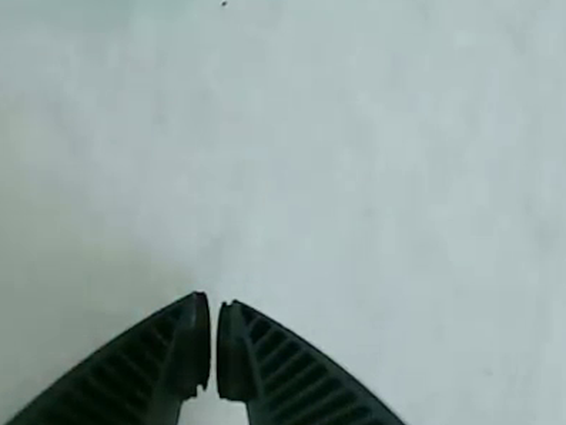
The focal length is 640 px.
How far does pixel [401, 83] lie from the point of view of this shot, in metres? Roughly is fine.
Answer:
In camera coordinates, pixel [401, 83] has a depth of 0.19m.
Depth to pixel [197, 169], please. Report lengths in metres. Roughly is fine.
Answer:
In this image, the depth of pixel [197, 169] is roughly 0.17m.
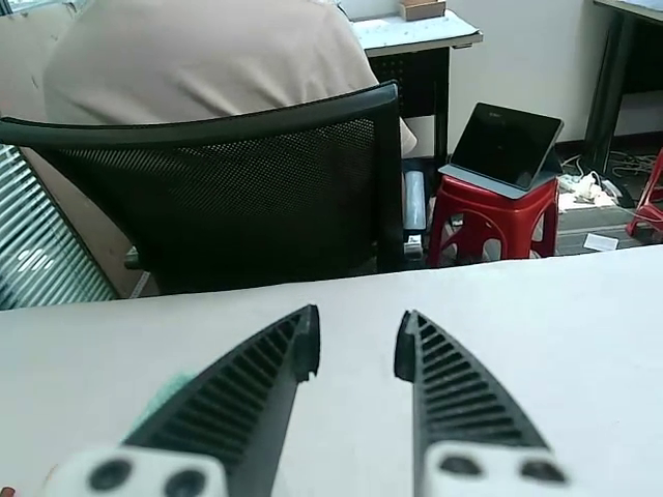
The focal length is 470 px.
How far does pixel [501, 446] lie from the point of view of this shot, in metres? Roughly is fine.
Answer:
In camera coordinates, pixel [501, 446] has a depth of 0.08m.
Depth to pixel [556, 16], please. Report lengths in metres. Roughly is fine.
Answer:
In this image, the depth of pixel [556, 16] is roughly 1.88m.
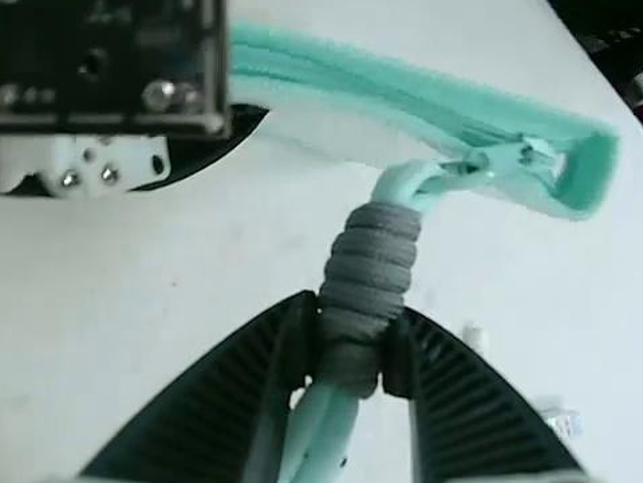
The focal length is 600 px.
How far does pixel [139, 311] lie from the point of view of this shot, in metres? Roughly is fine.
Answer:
In camera coordinates, pixel [139, 311] has a depth of 0.31m.
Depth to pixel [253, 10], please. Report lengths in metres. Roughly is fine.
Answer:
In this image, the depth of pixel [253, 10] is roughly 0.37m.
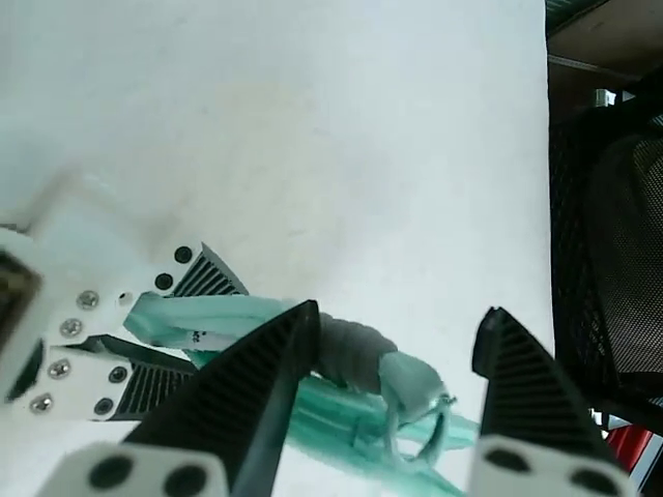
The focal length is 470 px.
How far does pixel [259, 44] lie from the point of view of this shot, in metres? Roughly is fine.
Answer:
In camera coordinates, pixel [259, 44] has a depth of 0.34m.
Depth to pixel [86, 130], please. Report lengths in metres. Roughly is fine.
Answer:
In this image, the depth of pixel [86, 130] is roughly 0.28m.
